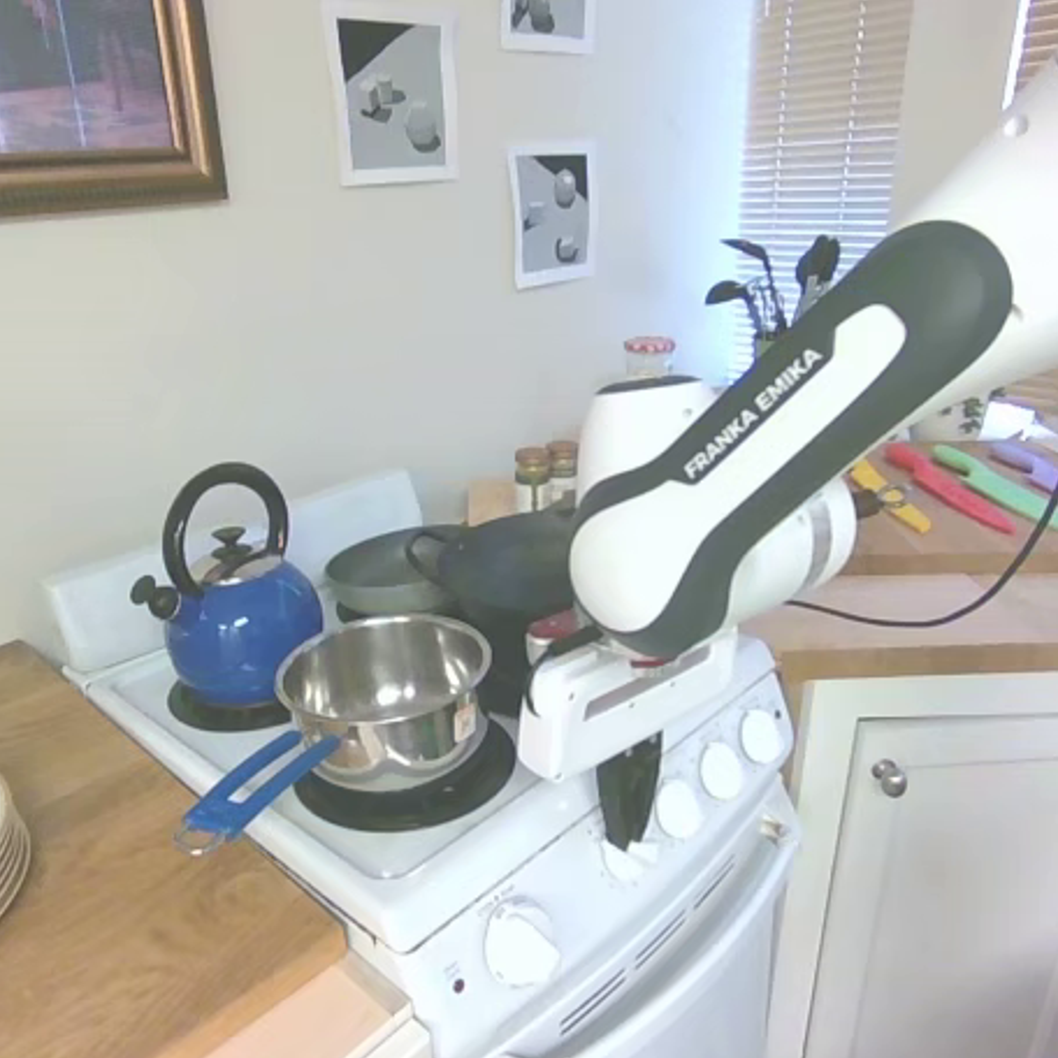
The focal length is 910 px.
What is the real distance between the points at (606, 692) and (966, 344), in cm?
32.6
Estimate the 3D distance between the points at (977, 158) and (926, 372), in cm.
8.9
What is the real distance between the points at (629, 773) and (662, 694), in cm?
6.4
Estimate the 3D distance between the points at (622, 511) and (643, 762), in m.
0.275
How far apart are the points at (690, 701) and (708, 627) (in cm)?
23.0
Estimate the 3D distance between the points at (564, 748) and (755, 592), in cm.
18.0
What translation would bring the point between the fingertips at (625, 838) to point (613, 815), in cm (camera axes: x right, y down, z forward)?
-1.2, -2.2, -1.6
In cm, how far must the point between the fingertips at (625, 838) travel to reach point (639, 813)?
3.0
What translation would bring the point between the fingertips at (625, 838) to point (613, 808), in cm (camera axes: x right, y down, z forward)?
-1.3, -2.9, -1.9
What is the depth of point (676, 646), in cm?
46.8
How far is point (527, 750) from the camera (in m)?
0.605
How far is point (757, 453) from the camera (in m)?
0.408
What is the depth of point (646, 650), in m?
0.483
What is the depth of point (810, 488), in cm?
40.2
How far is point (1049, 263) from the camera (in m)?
0.338
